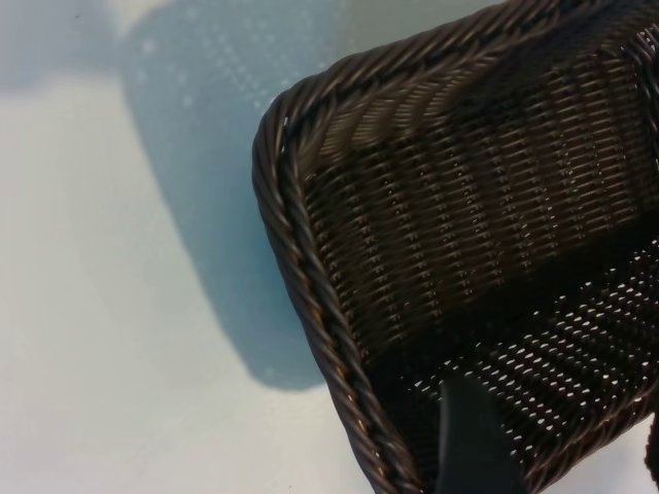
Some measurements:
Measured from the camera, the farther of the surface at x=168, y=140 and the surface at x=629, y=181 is the surface at x=629, y=181.
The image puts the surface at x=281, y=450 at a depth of 342 millimetres.
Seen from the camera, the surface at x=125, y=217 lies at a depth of 283 millimetres.
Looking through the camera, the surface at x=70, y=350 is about 283 millimetres away.
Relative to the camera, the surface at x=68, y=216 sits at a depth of 272 millimetres.
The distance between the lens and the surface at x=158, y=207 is 288 millimetres.
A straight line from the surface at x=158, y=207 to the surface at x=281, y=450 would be 173 millimetres long.
